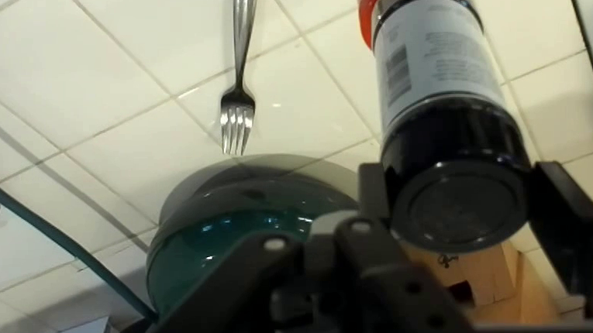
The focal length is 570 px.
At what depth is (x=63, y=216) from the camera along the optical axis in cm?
53.4

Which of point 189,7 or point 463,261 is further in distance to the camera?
point 463,261

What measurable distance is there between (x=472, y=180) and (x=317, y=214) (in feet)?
0.976

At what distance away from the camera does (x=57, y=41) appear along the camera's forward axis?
398mm

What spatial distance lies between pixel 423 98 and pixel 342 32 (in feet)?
0.744

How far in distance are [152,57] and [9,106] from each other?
0.121 meters

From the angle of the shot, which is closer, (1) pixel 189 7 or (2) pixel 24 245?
(1) pixel 189 7

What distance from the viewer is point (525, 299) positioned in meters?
0.453

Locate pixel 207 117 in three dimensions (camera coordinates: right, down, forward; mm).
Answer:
(-67, -38, 442)

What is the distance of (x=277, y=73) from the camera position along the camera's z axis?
0.408 meters

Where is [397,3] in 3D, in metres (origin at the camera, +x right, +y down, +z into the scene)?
(0.038, -0.061, 0.206)

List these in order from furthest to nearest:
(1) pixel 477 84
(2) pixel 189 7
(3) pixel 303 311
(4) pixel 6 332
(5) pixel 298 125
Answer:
(4) pixel 6 332
(5) pixel 298 125
(2) pixel 189 7
(1) pixel 477 84
(3) pixel 303 311

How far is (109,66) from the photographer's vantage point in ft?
1.353

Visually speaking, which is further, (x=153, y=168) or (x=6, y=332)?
(x=6, y=332)

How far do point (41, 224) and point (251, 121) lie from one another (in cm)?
18.3

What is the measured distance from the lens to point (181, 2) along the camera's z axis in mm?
371

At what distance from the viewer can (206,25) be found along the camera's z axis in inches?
15.06

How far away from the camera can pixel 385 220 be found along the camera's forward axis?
13.1 cm

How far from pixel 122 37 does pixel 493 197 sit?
1.019 feet

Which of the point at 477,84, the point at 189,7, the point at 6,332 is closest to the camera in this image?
the point at 477,84

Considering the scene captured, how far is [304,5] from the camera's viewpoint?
367mm

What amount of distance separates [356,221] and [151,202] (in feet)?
1.357

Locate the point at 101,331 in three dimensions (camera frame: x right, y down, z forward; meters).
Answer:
(-0.205, 0.175, 0.648)
